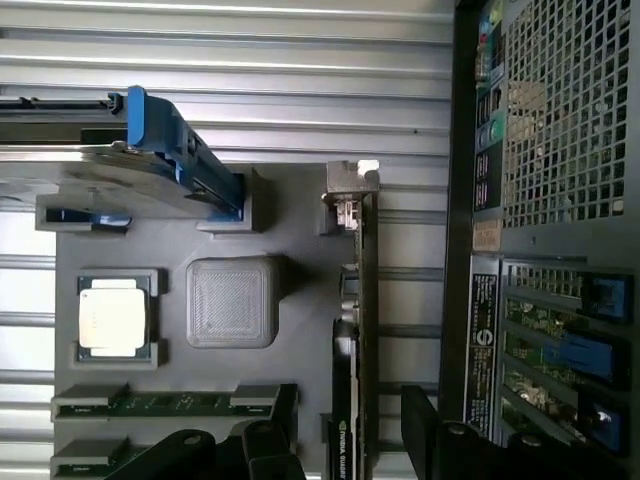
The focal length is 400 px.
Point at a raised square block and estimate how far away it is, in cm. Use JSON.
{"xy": [231, 302], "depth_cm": 12.3}
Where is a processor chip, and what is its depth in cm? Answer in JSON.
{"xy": [113, 318], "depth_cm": 24.4}
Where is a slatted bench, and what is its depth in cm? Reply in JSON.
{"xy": [250, 60], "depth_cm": 27.1}
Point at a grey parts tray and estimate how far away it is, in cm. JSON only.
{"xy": [300, 330], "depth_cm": 26.1}
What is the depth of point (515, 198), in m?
0.198
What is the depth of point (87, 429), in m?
0.248
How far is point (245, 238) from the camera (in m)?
0.263
